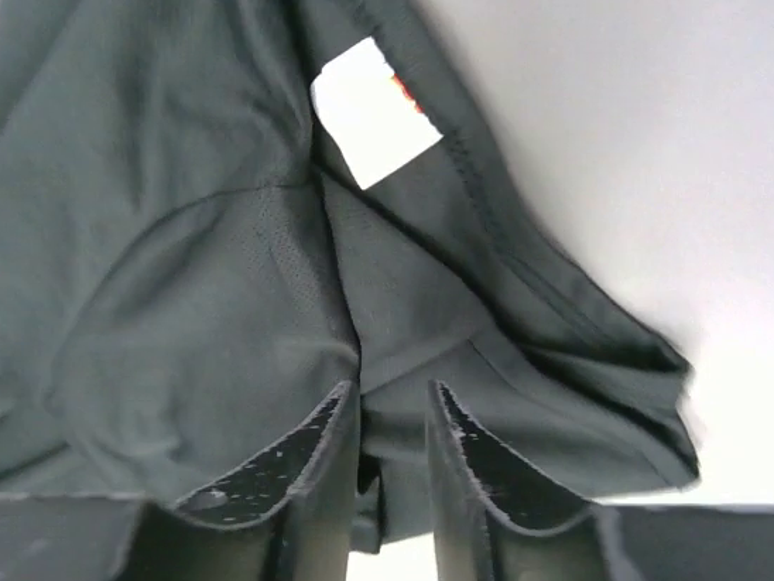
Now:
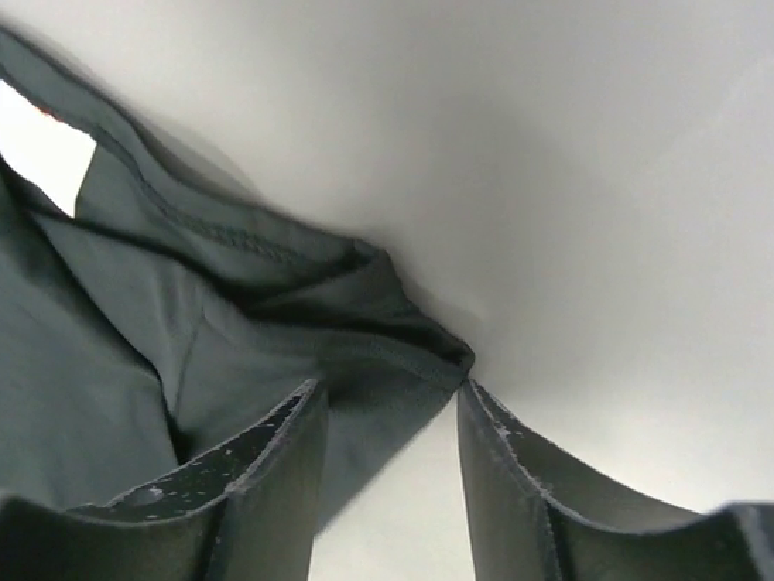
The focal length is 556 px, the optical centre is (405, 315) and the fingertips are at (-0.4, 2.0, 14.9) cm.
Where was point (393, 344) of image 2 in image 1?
[638, 430]
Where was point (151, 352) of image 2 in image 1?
[369, 336]
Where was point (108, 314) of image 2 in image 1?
[349, 294]
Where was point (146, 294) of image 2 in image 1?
[405, 290]
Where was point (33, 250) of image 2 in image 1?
[312, 210]
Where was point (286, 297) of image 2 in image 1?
[561, 355]
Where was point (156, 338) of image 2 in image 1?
[390, 330]
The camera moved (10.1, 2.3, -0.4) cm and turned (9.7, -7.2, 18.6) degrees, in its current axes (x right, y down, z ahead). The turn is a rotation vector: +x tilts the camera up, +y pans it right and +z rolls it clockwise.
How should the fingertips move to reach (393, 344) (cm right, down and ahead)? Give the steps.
In image 1: (638, 430)
Lens distortion: small
Corrected for the turn = (638, 430) rotated by (-9.7, 7.2, -18.6) degrees = (780, 439)
Disparity in x = 780 - 393 = 387 px
Pixels from centre = 780 - 405 = 375 px
Depth = (focal length * move right - pixels from centre * move ahead) / disparity = (556 * 10.1 - 375 * (-0.4)) / 387 = (5615.6 - (-150)) / 387 = 5765.6 / 387 = 14.9 cm
Right of the camera = (x - centre x) * depth / focal length = (393 - 405) * 14.9 / 556 = -0.3 cm
Down from the camera = (y - centre y) * depth / focal length = (344 - 315) * 14.9 / 556 = 0.8 cm
From the fingertips = (right, down, depth) - fingertips = (-0.3, 0.8, 14.9) - (-0.4, 2.0, 14.9) = (0.1, -1.2, 0.0) cm
Would closing now pinch that exact spot? maybe
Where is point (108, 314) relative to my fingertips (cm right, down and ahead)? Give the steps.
In image 1: (349, 294)
Lens distortion: small
Corrected for the turn = (349, 294) rotated by (-9.7, 7.2, -18.6) degrees = (429, 395)
Disparity in x = 429 - 108 = 321 px
Pixels from centre = 429 - 405 = 24 px
Depth = (focal length * move right - pixels from centre * move ahead) / disparity = (556 * 10.1 - 24 * (-0.4)) / 321 = (5615.6 - (-9.6)) / 321 = 5625.2 / 321 = 17.5 cm
Right of the camera ~ -9.5 cm
Down from the camera ~ 0.0 cm
From the fingertips = (right, down, depth) - fingertips = (-9.5, 0.0, 17.5) - (-0.4, 2.0, 14.9) = (-9.1, -2.0, 2.6) cm
Would closing now pinch that exact spot? no
